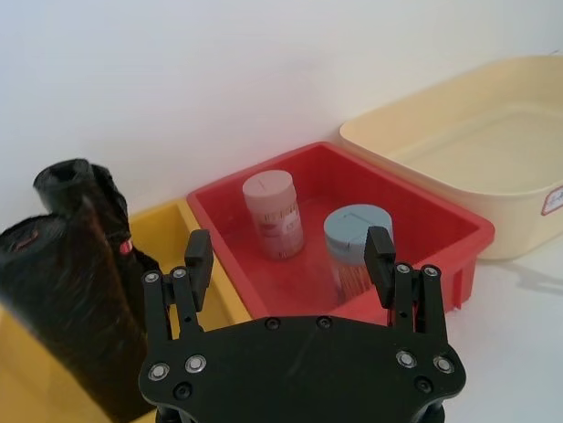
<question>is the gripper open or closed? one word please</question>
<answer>open</answer>
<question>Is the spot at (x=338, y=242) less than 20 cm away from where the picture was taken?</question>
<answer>no</answer>
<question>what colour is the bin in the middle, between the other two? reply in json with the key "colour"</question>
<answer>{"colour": "red"}</answer>
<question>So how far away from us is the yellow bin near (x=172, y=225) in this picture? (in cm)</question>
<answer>approx. 39.5 cm</answer>
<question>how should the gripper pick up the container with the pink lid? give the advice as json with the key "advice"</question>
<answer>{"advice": "grip it gently around its sides, keep it upright and lift it straight up so it clears the sides of the bin"}</answer>
